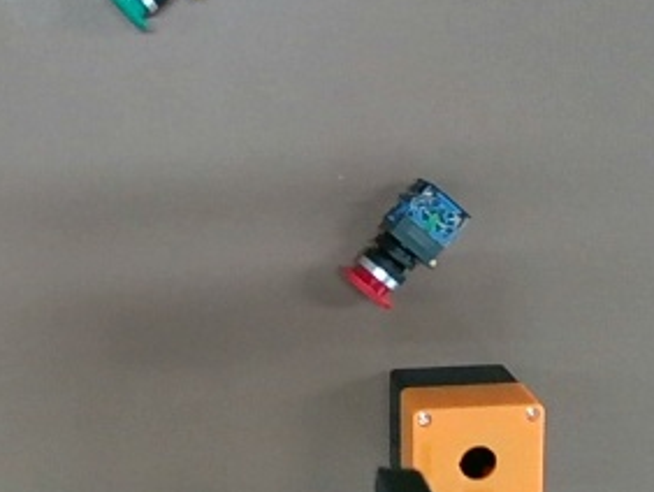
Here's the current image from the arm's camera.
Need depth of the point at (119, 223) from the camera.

55.9 centimetres

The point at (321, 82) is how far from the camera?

55.6 centimetres

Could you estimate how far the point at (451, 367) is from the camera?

61.4 centimetres

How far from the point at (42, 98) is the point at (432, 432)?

30.8 centimetres

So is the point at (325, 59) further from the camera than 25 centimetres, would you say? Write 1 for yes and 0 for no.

1

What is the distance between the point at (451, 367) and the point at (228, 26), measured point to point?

26.4 centimetres

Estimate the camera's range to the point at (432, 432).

55.6 centimetres

